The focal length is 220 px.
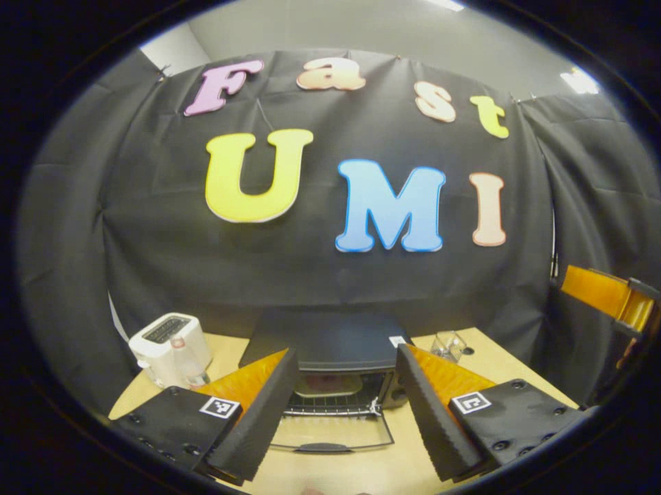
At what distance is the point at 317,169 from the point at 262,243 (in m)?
0.30

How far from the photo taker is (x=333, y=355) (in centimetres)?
37.6

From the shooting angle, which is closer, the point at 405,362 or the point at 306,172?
the point at 405,362

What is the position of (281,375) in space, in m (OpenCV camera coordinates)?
(-0.029, 0.085, 0.107)

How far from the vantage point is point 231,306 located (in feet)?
2.21

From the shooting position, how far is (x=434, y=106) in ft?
2.01

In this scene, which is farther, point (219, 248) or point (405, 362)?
point (219, 248)

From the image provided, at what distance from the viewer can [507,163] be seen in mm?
648

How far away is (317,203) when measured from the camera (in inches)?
25.41

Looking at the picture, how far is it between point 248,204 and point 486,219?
837 millimetres

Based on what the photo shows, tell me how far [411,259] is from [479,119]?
2.486 feet

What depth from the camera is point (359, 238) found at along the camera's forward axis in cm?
67.0

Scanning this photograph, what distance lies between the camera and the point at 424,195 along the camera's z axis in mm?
656

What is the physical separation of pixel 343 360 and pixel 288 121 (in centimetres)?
77.9

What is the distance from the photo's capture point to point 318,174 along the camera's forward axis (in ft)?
2.09

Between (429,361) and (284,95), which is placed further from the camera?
(284,95)

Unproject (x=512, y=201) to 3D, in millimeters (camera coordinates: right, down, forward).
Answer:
(763, -229, 673)

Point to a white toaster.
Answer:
(169,340)
